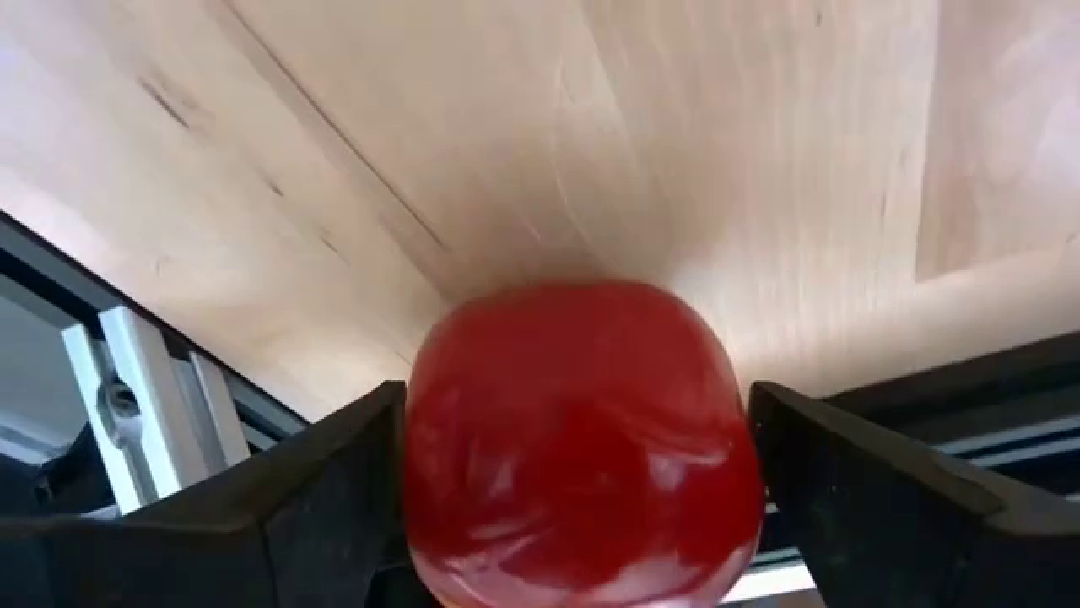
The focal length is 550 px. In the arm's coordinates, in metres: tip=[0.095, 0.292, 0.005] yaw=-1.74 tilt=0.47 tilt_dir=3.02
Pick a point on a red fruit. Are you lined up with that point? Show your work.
Red fruit: at (574, 446)
Where the gripper would land: (589, 400)
Error right in the picture ≈ -0.005 m
Error up in the picture ≈ 0.017 m, ignoring height (the point only appears below the landing spot because of the viewpoint)
Picture right, in the arm's axes = (cos(yaw), sin(yaw)) = (cos(-1.74), sin(-1.74)) = (-0.168, -0.986)
Picture up, in the arm's axes = (-sin(yaw), cos(yaw)) = (0.986, -0.168)
Move = error right × picture right + error up × picture up = -0.005 × (-0.168, -0.986) + 0.017 × (0.986, -0.168) = (0.018, 0.002) m
Target = tip + move = (0.095, 0.292) + (0.018, 0.002) = (0.113, 0.294) m
Length of the move = √(0.018² + 0.002²) = 0.018 m
Lined up (within 0.02 m)? 0.018 < 0.02, so yes
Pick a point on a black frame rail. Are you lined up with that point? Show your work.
Black frame rail: at (954, 392)
Where the gripper would land: (589, 400)
Error right in the picture ≈ 0.093 m
Error up in the picture ≈ -0.022 m
Picture right, in the arm's axes = (cos(yaw), sin(yaw)) = (cos(-1.74), sin(-1.74)) = (-0.168, -0.986)
Picture up, in the arm's axes = (-sin(yaw), cos(yaw)) = (0.986, -0.168)
Move = error right × picture right + error up × picture up = 0.093 × (-0.168, -0.986) + (-0.022) × (0.986, -0.168) = (-0.037, -0.088) m
Target = tip + move = (0.095, 0.292) + (-0.037, -0.088) = (0.058, 0.204) m
Length of the move = √((-0.037)² + (-0.088)²) = 0.095 m
Lined up (within 0.02 m)? 0.095 ≥ 0.02, so no
